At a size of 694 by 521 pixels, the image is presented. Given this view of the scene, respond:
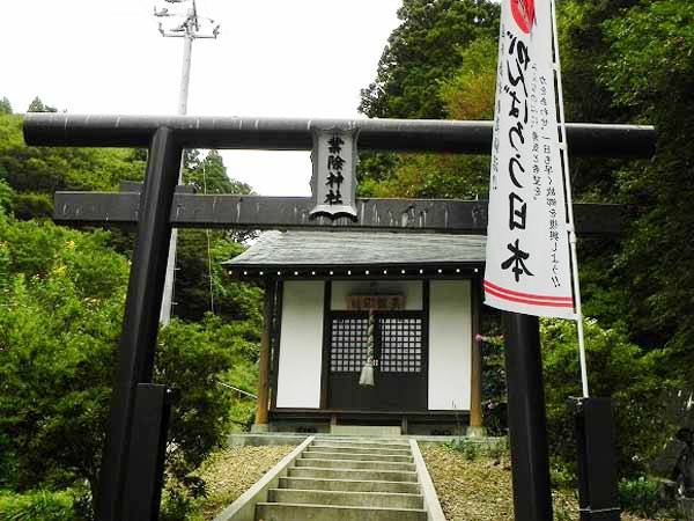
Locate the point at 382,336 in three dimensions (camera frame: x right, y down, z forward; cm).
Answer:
(79, 170, 1404)

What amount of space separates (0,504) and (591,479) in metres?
5.46

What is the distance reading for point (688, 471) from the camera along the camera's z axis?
8.16 meters

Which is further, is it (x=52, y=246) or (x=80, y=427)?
(x=52, y=246)

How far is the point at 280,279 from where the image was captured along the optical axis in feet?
46.6

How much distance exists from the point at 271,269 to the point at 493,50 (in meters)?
15.1

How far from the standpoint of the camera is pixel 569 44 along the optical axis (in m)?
16.9

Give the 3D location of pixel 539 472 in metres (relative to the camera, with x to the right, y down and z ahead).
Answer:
(1.30, 1.43, 4.23)

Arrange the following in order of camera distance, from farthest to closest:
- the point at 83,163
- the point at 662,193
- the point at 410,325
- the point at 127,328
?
the point at 83,163 → the point at 410,325 → the point at 662,193 → the point at 127,328

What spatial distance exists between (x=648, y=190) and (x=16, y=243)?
1689 centimetres

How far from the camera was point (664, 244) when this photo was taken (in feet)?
32.1

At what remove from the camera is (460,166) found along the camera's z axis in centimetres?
2053

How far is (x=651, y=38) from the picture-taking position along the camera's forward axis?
10.1m

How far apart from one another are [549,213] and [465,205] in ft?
4.13

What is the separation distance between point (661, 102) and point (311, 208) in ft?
23.7

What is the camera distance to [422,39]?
1151 inches

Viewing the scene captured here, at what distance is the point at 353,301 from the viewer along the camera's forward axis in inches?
553

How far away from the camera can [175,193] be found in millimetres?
5246

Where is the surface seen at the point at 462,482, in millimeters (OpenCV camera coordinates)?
(1640, 3156, 8922)

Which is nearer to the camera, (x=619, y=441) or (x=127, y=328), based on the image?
(x=127, y=328)

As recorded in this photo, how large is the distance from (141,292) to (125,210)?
0.90 meters

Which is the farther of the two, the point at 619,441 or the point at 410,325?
the point at 410,325

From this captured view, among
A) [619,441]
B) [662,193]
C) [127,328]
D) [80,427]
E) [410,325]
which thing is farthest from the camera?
[410,325]
